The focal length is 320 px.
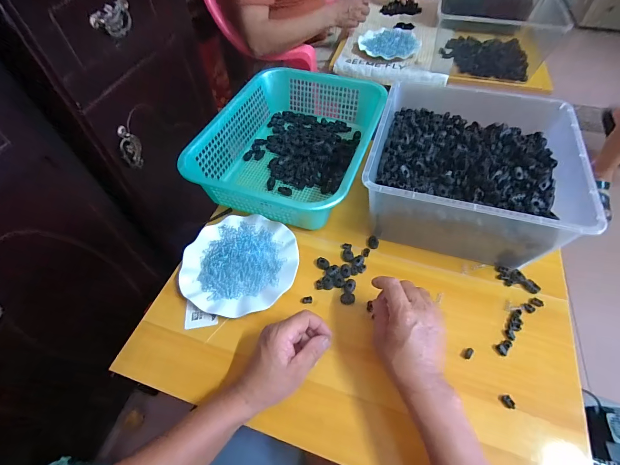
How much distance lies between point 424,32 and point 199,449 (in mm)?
1165

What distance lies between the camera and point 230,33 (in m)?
1.022

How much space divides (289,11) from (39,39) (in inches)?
29.37

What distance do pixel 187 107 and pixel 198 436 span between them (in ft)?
2.310

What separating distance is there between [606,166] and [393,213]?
109.6 cm

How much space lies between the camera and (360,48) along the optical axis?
0.921 meters

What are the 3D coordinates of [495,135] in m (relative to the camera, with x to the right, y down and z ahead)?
(0.328, -0.171, 0.558)

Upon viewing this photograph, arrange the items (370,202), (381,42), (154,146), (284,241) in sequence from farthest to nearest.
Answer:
(381,42), (154,146), (284,241), (370,202)

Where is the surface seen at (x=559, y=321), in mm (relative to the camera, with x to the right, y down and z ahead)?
(352, 126, 445)

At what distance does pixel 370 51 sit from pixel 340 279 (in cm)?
73.3

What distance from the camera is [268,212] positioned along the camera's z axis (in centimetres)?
55.3

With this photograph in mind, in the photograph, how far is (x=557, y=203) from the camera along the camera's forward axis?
472 millimetres

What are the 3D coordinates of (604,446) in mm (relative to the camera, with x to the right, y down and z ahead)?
(465, 337, 497)

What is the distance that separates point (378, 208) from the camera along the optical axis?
0.481 metres

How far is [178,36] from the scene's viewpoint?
69.0 cm

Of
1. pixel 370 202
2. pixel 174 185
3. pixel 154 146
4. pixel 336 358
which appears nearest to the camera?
pixel 336 358

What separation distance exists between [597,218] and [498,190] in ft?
0.423

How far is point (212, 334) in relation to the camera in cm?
45.9

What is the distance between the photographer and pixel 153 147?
68.5cm

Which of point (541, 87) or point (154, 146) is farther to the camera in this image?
point (541, 87)

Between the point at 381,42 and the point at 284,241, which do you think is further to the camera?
the point at 381,42

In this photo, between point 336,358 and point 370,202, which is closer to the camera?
point 336,358

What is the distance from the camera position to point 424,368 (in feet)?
1.105
